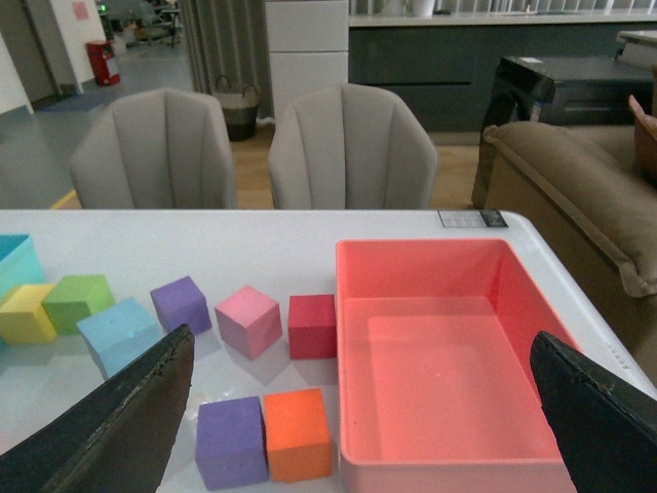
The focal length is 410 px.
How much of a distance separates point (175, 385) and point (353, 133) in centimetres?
108.8

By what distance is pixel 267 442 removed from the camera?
37.5 centimetres

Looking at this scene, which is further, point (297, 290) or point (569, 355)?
point (297, 290)

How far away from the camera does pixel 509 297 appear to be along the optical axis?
560 millimetres

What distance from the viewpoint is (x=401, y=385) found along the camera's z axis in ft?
1.632

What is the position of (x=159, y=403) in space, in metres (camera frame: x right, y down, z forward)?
(-0.034, 0.031, 0.082)

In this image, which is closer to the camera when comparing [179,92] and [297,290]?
[297,290]

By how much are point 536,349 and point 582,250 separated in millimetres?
1194

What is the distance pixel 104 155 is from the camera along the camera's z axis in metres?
1.157

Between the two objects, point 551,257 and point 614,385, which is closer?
point 614,385

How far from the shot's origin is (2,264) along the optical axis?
0.562 metres

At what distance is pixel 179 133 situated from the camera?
3.863 ft

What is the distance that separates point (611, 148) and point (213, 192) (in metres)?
1.376

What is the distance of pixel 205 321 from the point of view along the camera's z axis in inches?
22.69

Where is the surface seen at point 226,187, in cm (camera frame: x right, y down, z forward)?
(-28.3, -17.7, 112.7)

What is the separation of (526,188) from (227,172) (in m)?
1.034

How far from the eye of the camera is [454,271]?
23.92 inches

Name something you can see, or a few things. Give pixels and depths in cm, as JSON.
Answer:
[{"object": "pink bin", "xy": [517, 308], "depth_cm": 53.7}]
